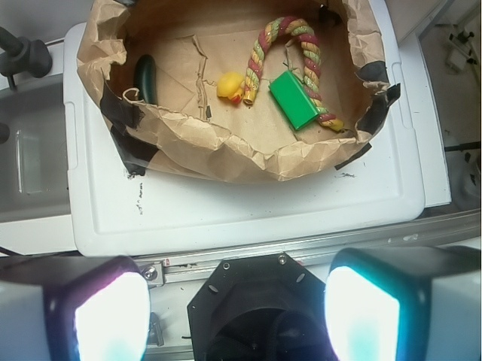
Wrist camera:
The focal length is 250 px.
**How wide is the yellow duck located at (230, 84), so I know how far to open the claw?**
3.0cm

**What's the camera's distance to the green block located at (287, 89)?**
27.1cm

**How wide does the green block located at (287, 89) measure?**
2.8cm

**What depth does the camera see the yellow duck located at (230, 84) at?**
27.0cm

